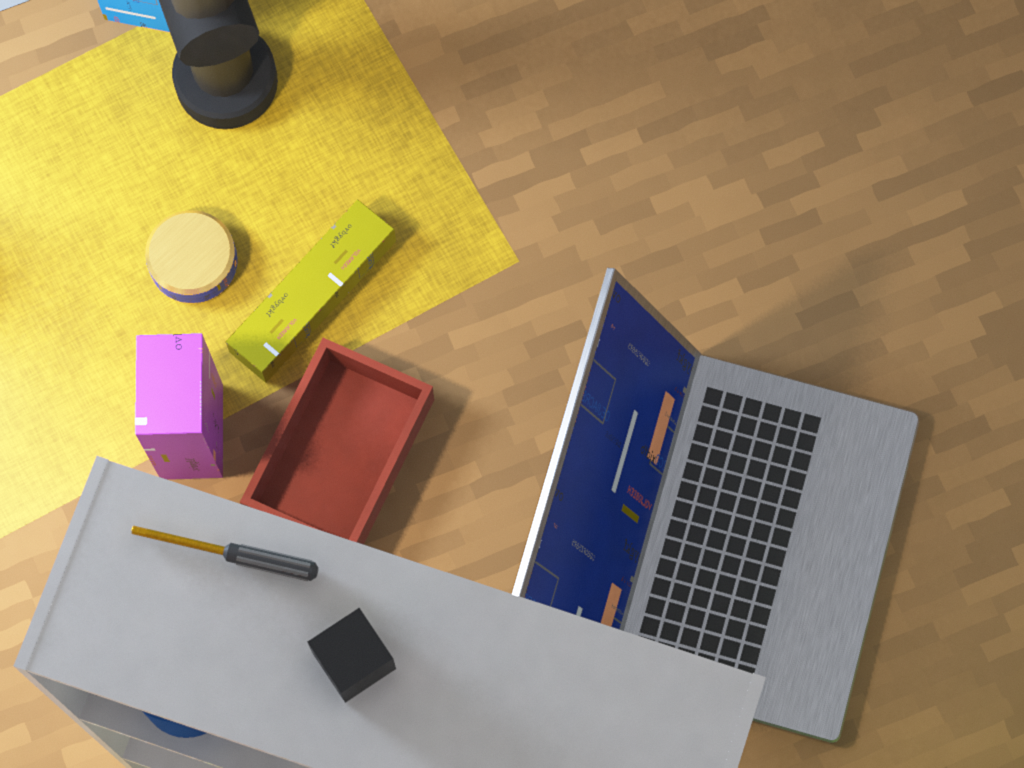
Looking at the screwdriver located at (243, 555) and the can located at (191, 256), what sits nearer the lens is the screwdriver.
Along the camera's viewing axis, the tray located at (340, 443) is 240 centimetres out.
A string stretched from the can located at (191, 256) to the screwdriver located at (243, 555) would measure 77 centimetres.
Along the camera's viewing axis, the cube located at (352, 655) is 165 centimetres out.
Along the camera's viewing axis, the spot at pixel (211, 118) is 246 centimetres out.
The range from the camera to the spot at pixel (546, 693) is 168 centimetres.
